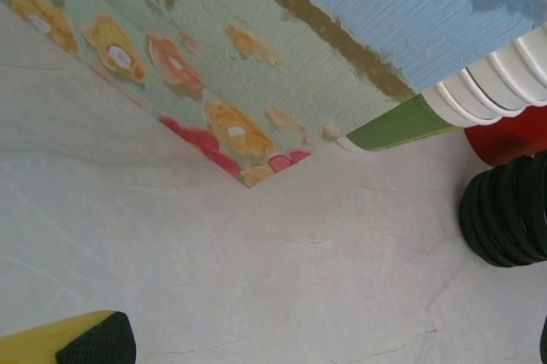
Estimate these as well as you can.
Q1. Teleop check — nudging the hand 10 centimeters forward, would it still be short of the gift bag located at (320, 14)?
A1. No

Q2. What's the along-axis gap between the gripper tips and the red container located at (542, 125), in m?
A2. 0.287 meters

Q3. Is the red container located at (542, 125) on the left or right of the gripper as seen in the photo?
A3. Right

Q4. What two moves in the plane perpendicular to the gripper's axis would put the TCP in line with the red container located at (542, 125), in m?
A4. 0.188 meters right, 0.052 meters down

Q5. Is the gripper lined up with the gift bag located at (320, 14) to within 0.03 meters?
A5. No

